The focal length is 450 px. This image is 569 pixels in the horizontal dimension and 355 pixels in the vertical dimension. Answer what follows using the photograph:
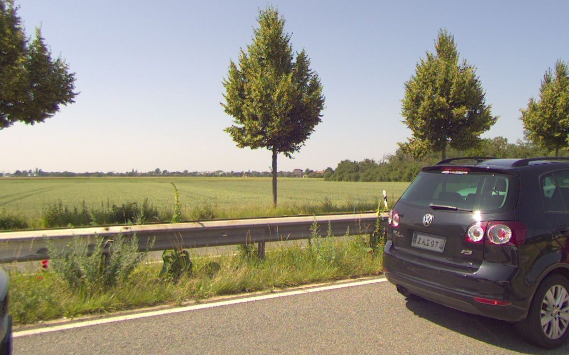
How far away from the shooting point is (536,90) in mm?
35315

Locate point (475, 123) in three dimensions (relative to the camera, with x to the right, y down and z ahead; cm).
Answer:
(1194, -323, 2782)

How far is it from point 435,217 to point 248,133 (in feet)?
57.7

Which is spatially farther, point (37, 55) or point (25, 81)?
point (37, 55)

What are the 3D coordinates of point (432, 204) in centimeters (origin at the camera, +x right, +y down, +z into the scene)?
(139, 24, 423)

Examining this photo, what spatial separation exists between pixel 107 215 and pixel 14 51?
660 cm

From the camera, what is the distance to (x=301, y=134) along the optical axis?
2341 cm

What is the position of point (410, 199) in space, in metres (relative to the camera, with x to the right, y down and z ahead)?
(1.22, 0.20, 4.36)

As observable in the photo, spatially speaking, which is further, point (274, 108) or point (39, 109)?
point (274, 108)

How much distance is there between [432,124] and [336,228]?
23.7 m

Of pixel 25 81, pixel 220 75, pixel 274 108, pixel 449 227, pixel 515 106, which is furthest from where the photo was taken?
pixel 515 106

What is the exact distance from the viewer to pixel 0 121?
16754 mm

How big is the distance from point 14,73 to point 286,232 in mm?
14259

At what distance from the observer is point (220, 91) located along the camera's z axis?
22234mm

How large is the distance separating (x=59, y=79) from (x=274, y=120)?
29.1 ft

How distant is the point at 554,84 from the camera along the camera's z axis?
33751 mm

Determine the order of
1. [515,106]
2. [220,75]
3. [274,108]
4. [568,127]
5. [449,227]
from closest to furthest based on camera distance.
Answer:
[449,227] < [274,108] < [220,75] < [568,127] < [515,106]

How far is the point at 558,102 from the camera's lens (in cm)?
3322

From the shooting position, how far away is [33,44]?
1826 centimetres

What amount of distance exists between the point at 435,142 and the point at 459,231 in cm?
2588

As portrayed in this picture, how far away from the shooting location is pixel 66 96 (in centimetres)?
1829

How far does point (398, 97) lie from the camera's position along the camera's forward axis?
96.1ft

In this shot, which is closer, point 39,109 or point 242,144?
point 39,109
